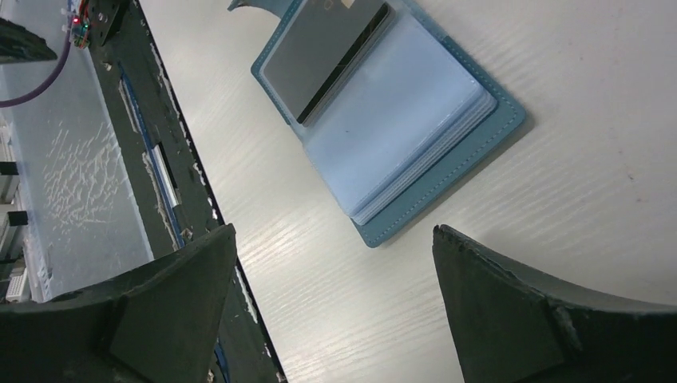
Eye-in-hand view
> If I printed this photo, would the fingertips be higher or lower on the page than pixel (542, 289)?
Higher
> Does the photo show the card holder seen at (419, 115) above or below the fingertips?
Above
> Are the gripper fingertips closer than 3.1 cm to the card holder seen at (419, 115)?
Nope
